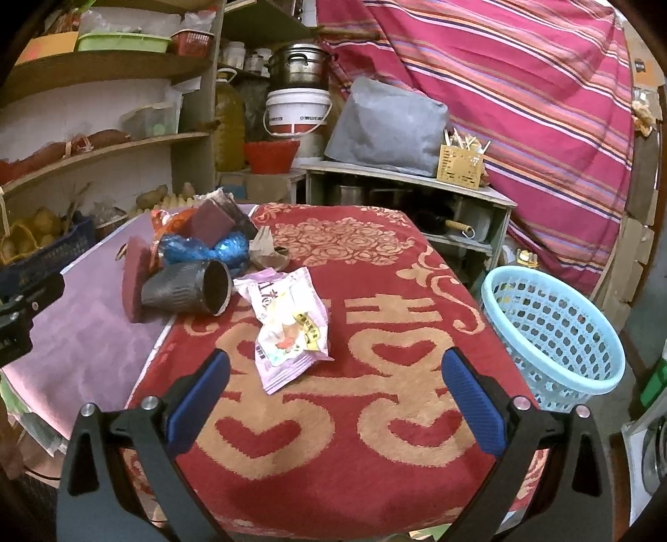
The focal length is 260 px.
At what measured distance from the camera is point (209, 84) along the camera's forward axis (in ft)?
2.192

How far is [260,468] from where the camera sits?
116mm

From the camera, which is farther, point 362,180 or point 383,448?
point 362,180

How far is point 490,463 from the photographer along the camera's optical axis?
112 millimetres

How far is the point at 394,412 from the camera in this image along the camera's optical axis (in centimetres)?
15.8

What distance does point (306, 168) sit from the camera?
84.8 cm

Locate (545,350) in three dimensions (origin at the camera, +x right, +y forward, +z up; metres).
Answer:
(0.373, 0.324, -0.136)

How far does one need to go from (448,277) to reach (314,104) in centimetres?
97.3

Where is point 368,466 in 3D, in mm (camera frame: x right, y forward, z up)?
(20, 123, -117)

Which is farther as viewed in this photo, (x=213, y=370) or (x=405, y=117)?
(x=405, y=117)

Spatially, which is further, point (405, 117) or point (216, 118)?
point (216, 118)

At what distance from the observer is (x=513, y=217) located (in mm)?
1018

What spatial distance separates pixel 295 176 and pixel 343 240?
1.725 feet

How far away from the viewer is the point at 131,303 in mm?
199

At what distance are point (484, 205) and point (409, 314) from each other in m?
0.758

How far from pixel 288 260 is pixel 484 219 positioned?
2.551 ft

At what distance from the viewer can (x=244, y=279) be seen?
0.228m
